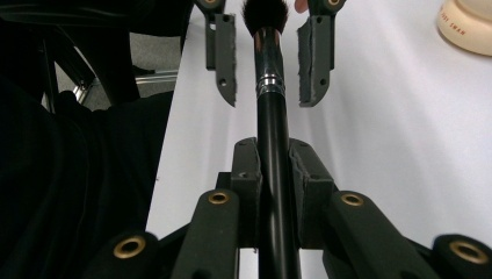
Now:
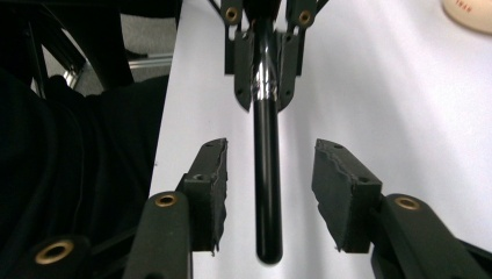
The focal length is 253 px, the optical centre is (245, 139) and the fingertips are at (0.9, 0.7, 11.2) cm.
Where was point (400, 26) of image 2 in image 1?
[398, 47]
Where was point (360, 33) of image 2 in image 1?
[358, 53]
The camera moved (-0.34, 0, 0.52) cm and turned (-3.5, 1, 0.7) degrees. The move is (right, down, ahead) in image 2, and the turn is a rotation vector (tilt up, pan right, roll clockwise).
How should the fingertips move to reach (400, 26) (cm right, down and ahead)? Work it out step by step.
Same point in image 1: (398, 47)
Lens distortion: small
With the camera's turn undone = (398, 47) rotated by (3.5, -1, -0.7) degrees = (394, 28)
Shift in x = 394 − 400 = -6 px, too small to triangulate
Estimated depth ≈ 27.1 cm
Right of the camera ≈ 16.8 cm
Down from the camera ≈ -12.2 cm
From the fingertips = (right, down, depth) − fingertips = (16.8, -12.2, 27.1) − (0.9, 0.7, 11.2) = (15.9, -12.9, 15.9) cm
Between the fingers? no
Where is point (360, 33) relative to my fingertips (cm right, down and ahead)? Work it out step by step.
Same point in image 1: (358, 53)
Lens distortion: small
With the camera's turn undone = (358, 53) rotated by (3.5, -1, -0.7) degrees = (354, 35)
Shift in x = 354 − 360 = -6 px, too small to triangulate
Estimated depth ≈ 27.0 cm
Right of the camera = (x − centre x) × depth ÷ focal length = (360 − 245) × 27.0 ÷ 253 = 12.3 cm
Down from the camera = (y − centre y) × depth ÷ focal length = (33 − 139) × 27.0 ÷ 253 = -11.3 cm
From the fingertips = (right, down, depth) − fingertips = (12.3, -11.3, 27.0) − (0.9, 0.7, 11.2) = (11.4, -12.0, 15.8) cm
Between the fingers? no
